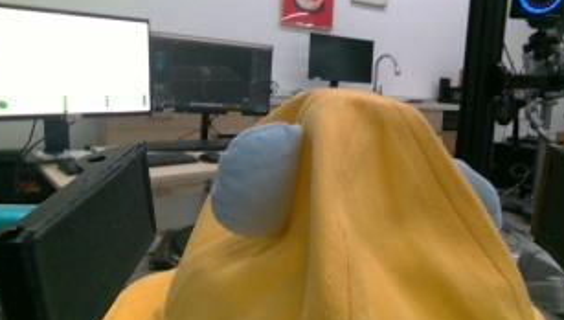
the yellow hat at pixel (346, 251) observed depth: 0.11 m
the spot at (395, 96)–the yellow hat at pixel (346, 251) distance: 3.84 m
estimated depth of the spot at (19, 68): 1.29 m
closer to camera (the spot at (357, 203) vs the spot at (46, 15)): the spot at (357, 203)
